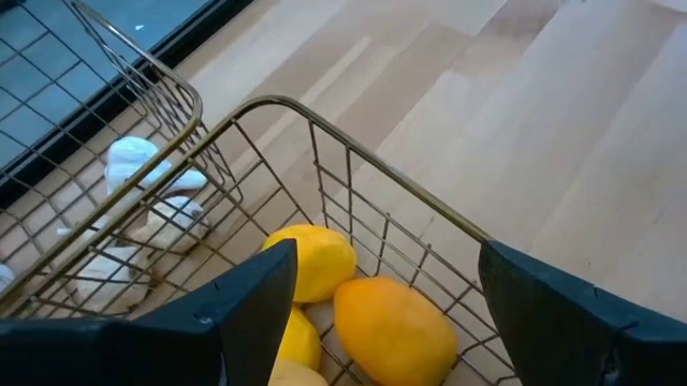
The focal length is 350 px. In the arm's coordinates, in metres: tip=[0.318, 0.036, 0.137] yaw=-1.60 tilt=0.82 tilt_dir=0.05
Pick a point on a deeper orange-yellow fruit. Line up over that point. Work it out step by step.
Deeper orange-yellow fruit: pixel (392, 328)
Where the gripper would land: (381, 307)
Gap right in the image ≈ 0.005 m
Gap up in the image ≈ -0.011 m
Image right, in the arm's axes = (cos(yaw), sin(yaw)) = (cos(-1.60), sin(-1.60)) = (-0.029, -1.000)
Image up, in the arm's axes = (-sin(yaw), cos(yaw)) = (1.000, -0.029)
Move = gap right * image right + gap up * image up = 0.005 * (-0.029, -1.000) + (-0.011) * (1.000, -0.029) = (-0.011, -0.005) m
Target = tip + move = (0.318, 0.036) + (-0.011, -0.005) = (0.307, 0.031) m
Length of the move = sqrt((-0.011)^2 + (-0.005)^2) = 0.012 m
Lined up to begin with (within 0.02 m)? 0.012 < 0.02, so yes
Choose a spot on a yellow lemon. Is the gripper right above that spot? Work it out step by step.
Yellow lemon: pixel (312, 257)
Where the gripper would land: (381, 307)
Gap right in the image ≈ -0.040 m
Gap up in the image ≈ 0.030 m
Image right, in the arm's axes = (cos(yaw), sin(yaw)) = (cos(-1.60), sin(-1.60)) = (-0.029, -1.000)
Image up, in the arm's axes = (-sin(yaw), cos(yaw)) = (1.000, -0.029)
Move = gap right * image right + gap up * image up = -0.040 * (-0.029, -1.000) + 0.030 * (1.000, -0.029) = (0.031, 0.039) m
Target = tip + move = (0.318, 0.036) + (0.031, 0.039) = (0.349, 0.075) m
Length of the move = sqrt(0.031^2 + 0.039^2) = 0.050 m
Lined up (within 0.02 m)? 0.050 >= 0.02, so no
